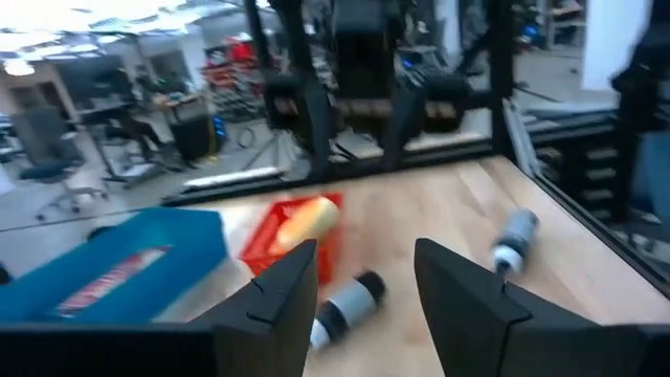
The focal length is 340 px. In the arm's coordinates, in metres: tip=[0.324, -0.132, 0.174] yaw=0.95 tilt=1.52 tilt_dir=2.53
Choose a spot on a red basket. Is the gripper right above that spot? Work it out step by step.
Red basket: at (254, 256)
Spot straight below the gripper: below the image
Offset right in the image ~ -0.146 m
Offset up in the image ~ 0.264 m
Image right, in the arm's axes = (cos(yaw), sin(yaw)) = (cos(0.95), sin(0.95)) = (0.582, 0.813)
Image up, in the arm's axes = (-sin(yaw), cos(yaw)) = (-0.813, 0.582)
Move = offset right * image right + offset up * image up = -0.146 * (0.582, 0.813) + 0.264 * (-0.813, 0.582) = (-0.300, 0.035) m
Target = tip + move = (0.324, -0.132) + (-0.300, 0.035) = (0.024, -0.097) m
Distance to move = sqrt((-0.300)**2 + 0.035**2) = 0.302 m
Lined up (within 0.02 m)? 0.302 >= 0.02, so no
